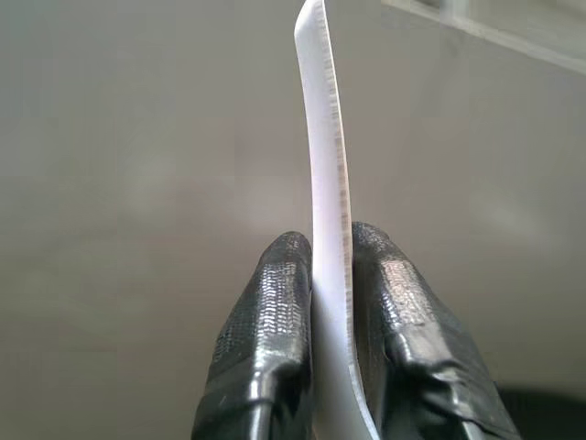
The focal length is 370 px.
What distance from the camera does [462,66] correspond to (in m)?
0.180

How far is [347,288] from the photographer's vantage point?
0.069 meters

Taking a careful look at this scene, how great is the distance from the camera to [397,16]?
0.532 ft

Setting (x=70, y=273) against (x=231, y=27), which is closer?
(x=231, y=27)

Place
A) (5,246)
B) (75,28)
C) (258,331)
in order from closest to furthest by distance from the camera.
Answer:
1. (258,331)
2. (75,28)
3. (5,246)

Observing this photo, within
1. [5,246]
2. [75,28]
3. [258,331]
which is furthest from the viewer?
[5,246]

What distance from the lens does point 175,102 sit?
0.539ft

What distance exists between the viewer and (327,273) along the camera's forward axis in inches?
2.85

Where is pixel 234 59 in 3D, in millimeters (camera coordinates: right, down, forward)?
(-25, -67, 158)

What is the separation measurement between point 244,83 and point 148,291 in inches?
5.23

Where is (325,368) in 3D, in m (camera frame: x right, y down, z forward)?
(0.006, 0.029, 0.070)

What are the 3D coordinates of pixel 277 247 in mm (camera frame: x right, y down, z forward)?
(-3, 6, 77)

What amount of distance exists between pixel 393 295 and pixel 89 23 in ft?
0.501

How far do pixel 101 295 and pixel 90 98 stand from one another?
115 millimetres

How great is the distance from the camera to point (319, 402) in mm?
71

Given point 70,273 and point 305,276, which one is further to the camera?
point 70,273

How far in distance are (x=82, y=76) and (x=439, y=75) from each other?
16.0 centimetres

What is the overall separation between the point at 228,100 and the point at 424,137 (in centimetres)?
10.2

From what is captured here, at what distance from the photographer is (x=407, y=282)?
65 mm

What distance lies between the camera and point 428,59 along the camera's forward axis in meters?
0.175

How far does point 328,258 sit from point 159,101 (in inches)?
4.97

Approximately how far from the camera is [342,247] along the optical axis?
2.78 inches
